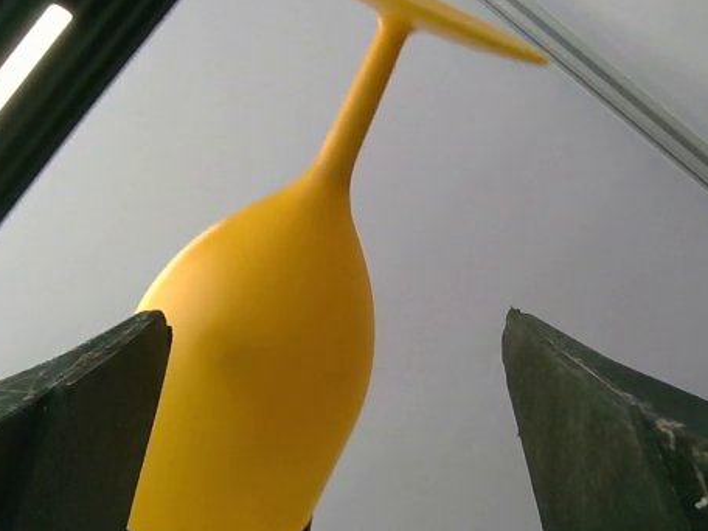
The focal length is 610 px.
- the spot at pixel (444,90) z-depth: 0.75 metres.
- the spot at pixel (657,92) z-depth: 0.68 metres.
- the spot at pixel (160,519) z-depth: 0.17 metres.
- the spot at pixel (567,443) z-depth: 0.11 metres.
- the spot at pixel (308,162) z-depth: 0.76 metres.
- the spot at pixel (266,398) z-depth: 0.16 metres.
